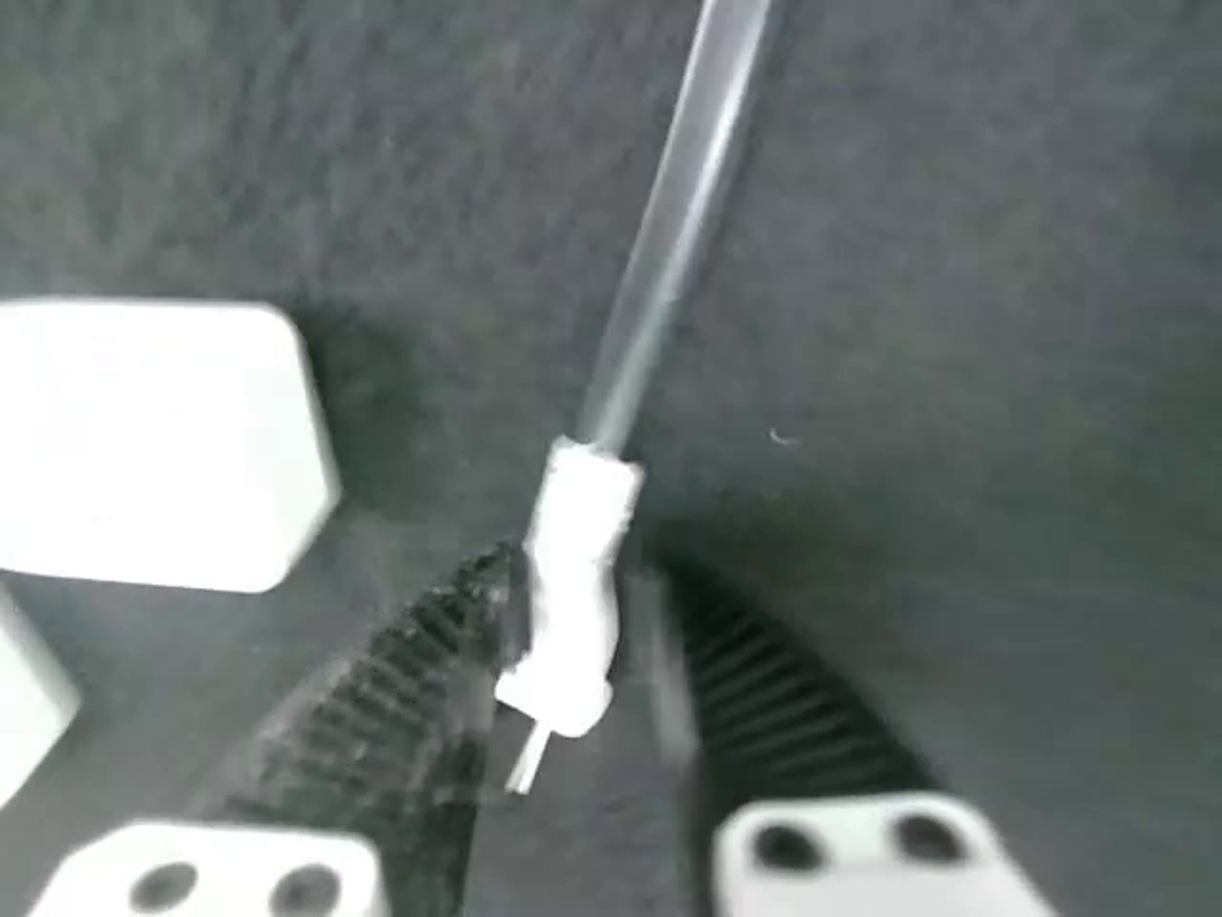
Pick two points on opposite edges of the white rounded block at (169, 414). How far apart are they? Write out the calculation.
True size ≈ 3.4 cm
Opposite edges: (167, 586), (171, 301)
Size in the image = √((171 - 167)² + (586 - 301)²) = 285 px
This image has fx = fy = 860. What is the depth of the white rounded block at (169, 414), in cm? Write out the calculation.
Distance from the camera = focal length × true size / size in the image = 860 × 3.4 / 285 = 10.3 cm
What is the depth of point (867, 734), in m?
0.091
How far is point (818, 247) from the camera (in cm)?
10.1
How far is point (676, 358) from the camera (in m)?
0.108
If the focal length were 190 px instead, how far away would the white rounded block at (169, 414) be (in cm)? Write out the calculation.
Distance from the camera = focal length × true size / size in the image = 190 × 3.4 / 285 = 2.3 cm
